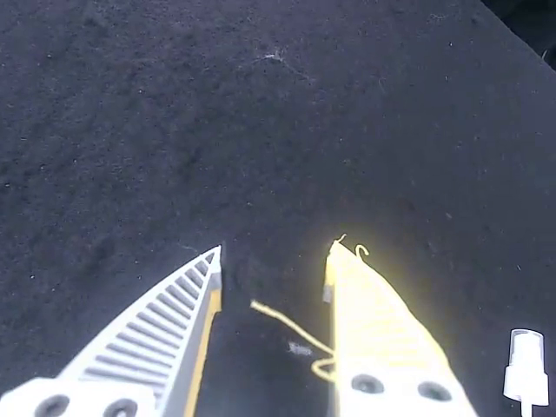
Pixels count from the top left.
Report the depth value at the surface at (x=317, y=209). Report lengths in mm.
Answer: 246 millimeters
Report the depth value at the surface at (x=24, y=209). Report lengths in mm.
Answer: 202 millimeters
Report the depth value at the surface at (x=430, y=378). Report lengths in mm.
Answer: 77 millimeters
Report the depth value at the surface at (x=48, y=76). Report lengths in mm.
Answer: 226 millimeters
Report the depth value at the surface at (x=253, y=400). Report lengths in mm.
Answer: 203 millimeters
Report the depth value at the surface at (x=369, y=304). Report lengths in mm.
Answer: 103 millimeters
